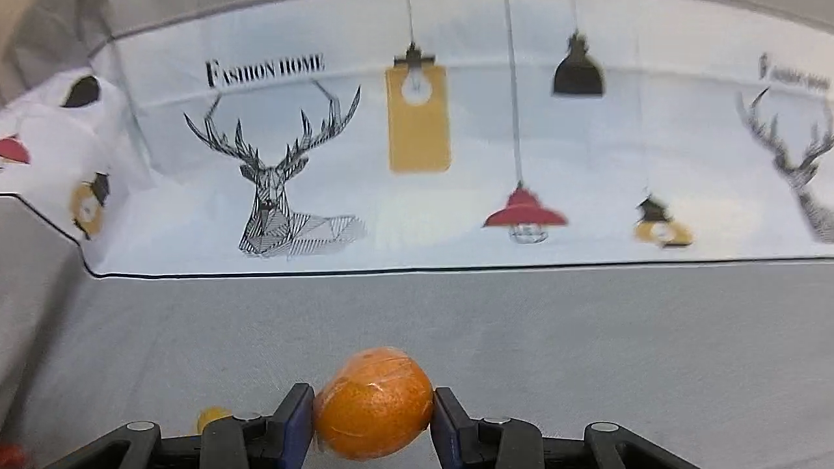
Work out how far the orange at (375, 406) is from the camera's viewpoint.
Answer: 12.9 cm
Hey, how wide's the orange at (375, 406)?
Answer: 3.5 cm
